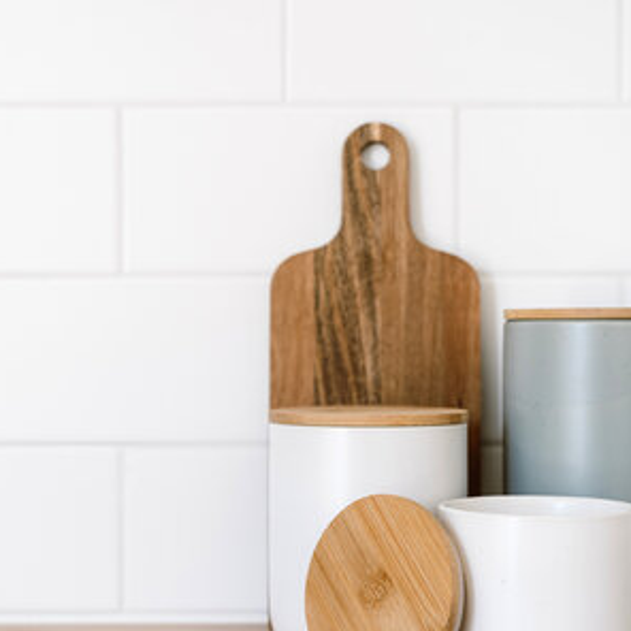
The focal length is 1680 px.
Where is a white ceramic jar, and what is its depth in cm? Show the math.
Location: (342, 478)
Endpoints: (269, 610), (421, 408)
Span in the image = √((421 − 269)² + (610 − 408)²) = 253 px
Physical span ≈ 12.8 cm
Distance from the camera = focal length × physical span / span in the image = 1680 × 12.8 / 253 = 85.0 cm
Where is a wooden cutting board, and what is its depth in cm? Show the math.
Location: (378, 308)
Endpoints: (352, 133), (472, 491)
Span in the image = √((472 − 352)² + (491 − 133)²) = 378 px
Physical span ≈ 21.5 cm
Distance from the camera = focal length × physical span / span in the image = 1680 × 21.5 / 378 = 95.6 cm
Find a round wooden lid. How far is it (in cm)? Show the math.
Location: (367, 416)
Endpoints: (271, 416), (465, 416)
Span in the image = 465 − 271 = 194 px
Physical span ≈ 9.8 cm
Distance from the camera = focal length × physical span / span in the image = 1680 × 9.8 / 194 = 84.9 cm
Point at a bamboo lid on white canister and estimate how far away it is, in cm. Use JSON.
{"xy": [382, 595], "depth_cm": 81.1}
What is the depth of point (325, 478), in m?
0.848
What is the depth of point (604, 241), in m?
0.961
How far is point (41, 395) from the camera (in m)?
0.969
